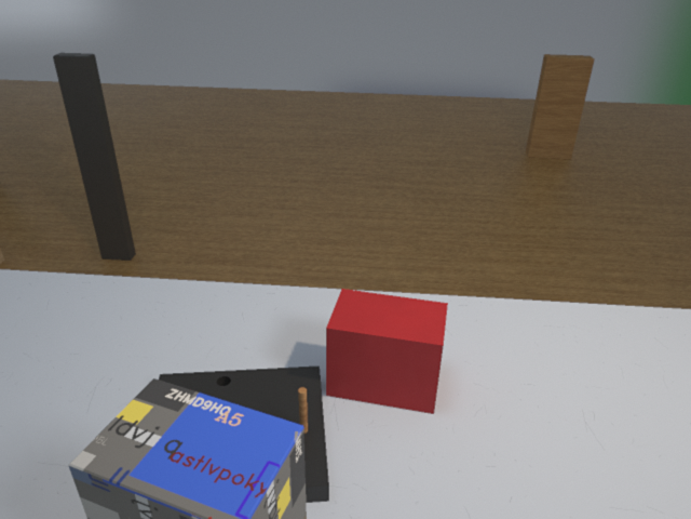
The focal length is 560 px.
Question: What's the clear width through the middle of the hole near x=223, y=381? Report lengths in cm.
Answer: 1.4 centimeters

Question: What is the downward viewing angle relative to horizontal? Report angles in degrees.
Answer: 31 deg

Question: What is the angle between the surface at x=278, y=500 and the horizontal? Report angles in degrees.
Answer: 90 deg

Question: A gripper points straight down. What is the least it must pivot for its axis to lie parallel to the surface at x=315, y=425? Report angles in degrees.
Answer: 90 deg

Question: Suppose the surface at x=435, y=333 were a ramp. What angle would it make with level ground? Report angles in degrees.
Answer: 0 deg

